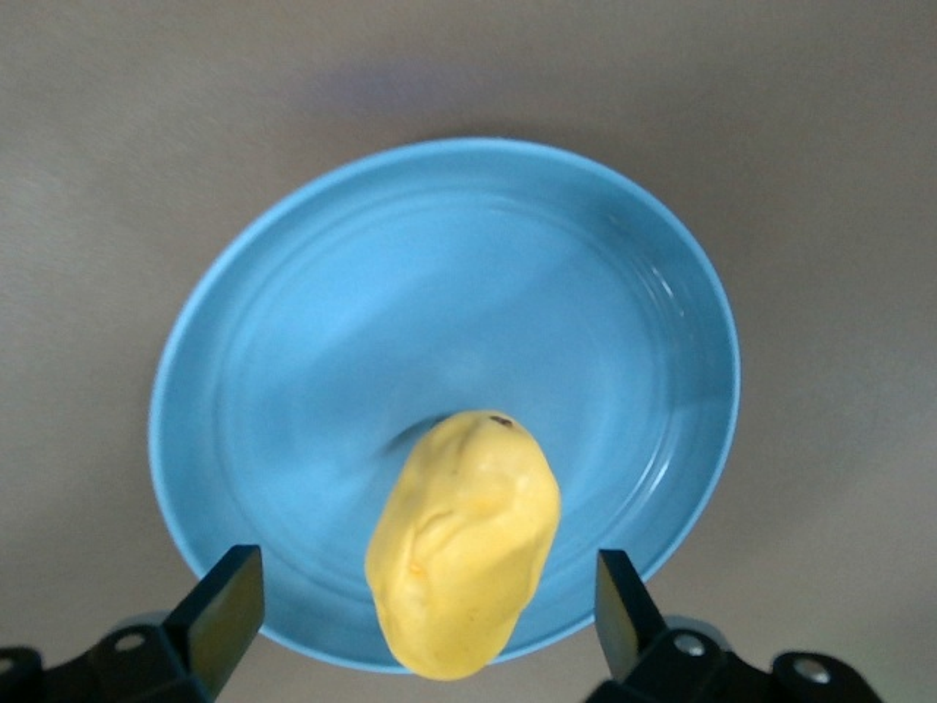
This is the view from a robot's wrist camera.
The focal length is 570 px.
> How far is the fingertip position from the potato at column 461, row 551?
1.1 cm
